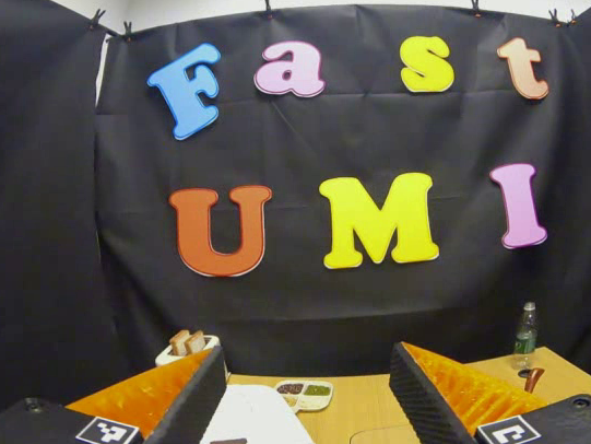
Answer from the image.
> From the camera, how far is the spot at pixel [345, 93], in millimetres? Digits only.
971
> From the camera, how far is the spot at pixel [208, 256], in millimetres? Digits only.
991
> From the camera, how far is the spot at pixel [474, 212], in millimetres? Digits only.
911
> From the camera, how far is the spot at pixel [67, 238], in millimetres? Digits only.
847
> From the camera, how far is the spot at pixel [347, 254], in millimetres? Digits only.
968
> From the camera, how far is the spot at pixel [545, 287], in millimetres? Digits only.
816
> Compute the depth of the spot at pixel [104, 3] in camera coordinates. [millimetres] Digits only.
1203
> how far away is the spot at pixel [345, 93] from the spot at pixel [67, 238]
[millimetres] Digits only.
958
